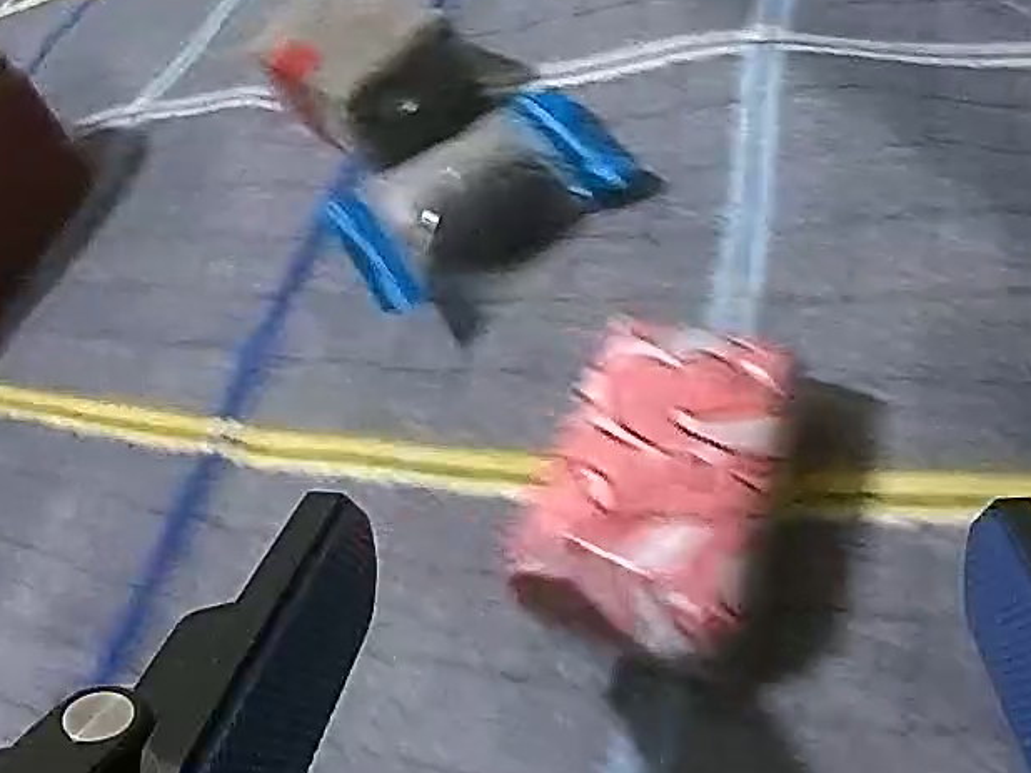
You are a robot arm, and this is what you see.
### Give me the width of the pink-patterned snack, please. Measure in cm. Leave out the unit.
3.2

